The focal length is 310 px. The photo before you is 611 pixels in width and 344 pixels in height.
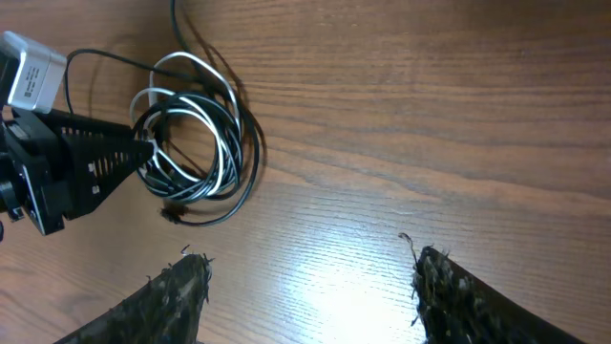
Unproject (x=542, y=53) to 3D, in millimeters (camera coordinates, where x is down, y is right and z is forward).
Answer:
(-80, 164, 210)

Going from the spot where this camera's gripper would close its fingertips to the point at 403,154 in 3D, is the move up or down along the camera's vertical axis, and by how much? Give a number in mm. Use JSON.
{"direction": "up", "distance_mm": 48}

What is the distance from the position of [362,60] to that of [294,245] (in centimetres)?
17.4

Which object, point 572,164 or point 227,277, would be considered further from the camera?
point 227,277

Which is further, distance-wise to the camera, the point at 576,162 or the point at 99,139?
the point at 99,139

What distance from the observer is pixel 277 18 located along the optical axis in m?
0.28

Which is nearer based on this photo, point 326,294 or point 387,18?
point 387,18

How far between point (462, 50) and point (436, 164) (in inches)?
3.41

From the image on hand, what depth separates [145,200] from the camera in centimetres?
35.9

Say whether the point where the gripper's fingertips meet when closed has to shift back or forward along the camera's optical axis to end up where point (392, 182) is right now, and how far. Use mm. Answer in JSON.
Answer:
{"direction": "forward", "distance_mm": 159}

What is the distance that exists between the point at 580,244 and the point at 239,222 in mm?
275

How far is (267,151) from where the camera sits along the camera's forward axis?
29.4 centimetres

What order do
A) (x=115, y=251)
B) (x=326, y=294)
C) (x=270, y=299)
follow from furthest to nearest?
(x=115, y=251), (x=270, y=299), (x=326, y=294)

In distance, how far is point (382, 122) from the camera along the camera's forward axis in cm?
25.3

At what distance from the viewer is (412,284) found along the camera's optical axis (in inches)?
10.01

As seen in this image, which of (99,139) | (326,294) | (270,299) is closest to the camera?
(99,139)

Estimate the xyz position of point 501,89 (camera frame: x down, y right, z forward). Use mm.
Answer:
(-58, 143, 220)

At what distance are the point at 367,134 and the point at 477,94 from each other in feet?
0.28

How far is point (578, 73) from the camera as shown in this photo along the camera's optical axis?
8.03 inches

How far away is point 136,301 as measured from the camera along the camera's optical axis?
7.0cm

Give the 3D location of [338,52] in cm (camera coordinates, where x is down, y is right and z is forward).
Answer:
(-10.0, 3.0, 26.2)

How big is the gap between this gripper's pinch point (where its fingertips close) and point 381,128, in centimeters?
18.5

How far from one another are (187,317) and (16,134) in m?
0.22

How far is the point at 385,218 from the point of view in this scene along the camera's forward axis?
0.26m

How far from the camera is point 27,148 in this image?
209mm

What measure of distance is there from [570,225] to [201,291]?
0.24 m

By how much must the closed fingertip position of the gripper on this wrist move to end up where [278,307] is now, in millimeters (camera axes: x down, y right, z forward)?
(100, -24, 210)
